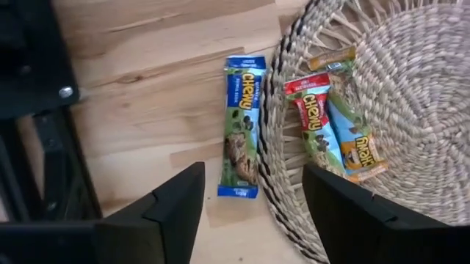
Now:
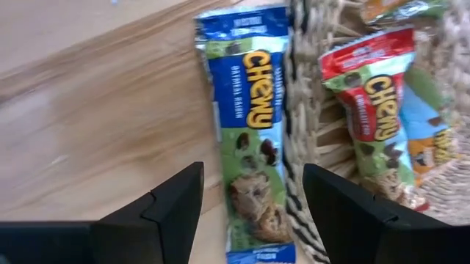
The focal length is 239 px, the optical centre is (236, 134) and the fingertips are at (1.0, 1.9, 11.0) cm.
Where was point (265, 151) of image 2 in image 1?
[245, 121]
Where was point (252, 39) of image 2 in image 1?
[248, 69]
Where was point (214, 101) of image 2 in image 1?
[226, 94]
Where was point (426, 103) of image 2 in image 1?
[346, 117]
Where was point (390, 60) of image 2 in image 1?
[318, 87]
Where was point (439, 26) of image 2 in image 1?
[348, 75]
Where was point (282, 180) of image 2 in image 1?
[255, 142]
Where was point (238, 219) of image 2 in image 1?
[226, 158]
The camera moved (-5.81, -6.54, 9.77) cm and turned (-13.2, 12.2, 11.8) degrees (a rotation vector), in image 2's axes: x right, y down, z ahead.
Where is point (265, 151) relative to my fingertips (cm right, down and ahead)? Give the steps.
In image 1: (245, 121)
Lens distortion: small
With the camera's turn undone = (245, 121) rotated by (13.2, -12.2, -11.8) degrees = (184, 67)
Parallax in y = 67 - 151 = -84 px
Pixels from centre = 67 - 134 = -67 px
Depth = (focal length · move down - pixels from centre · move ahead) / parallax = (239 · (-6.54) - (-67) · 9.77) / (-84) = (-1563.06 - (-654.59)) / (-84) = -908.47 / (-84) = 10.8 cm
Right of the camera = (x - centre x) · depth / focal length = (265 - 236) · 10.8 / 239 = 1.3 cm
Down from the camera = (y - centre y) · depth / focal length = (151 - 134) · 10.8 / 239 = 0.8 cm
Offset = (right, down, depth) - fingertips = (1.3, 0.8, 10.8) - (1.0, 1.9, 11.0) = (0.3, -1.1, -0.2) cm
Between the fingers? maybe
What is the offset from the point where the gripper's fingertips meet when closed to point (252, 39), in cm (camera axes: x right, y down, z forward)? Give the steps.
In image 1: (248, 69)
Lens distortion: small
With the camera's turn undone = (248, 69) rotated by (13.2, -12.2, -11.8) degrees = (174, 7)
Parallax in x = 174 - 252 = -78 px
Pixels from centre = 174 - 236 = -62 px
Depth = (focal length · move right - pixels from centre · move ahead) / parallax = (239 · (-5.81) - (-62) · 9.77) / (-78) = (-1388.59 - (-605.74)) / (-78) = -782.85 / (-78) = 10.0 cm
Right of the camera = (x - centre x) · depth / focal length = (252 - 236) · 10.0 / 239 = 0.7 cm
Down from the camera = (y - centre y) · depth / focal length = (39 - 134) · 10.0 / 239 = -4.0 cm
Offset = (right, down, depth) - fingertips = (0.7, -4.0, 10.0) - (1.0, 1.9, 11.0) = (-0.3, -5.9, -1.0) cm
Between the fingers? no
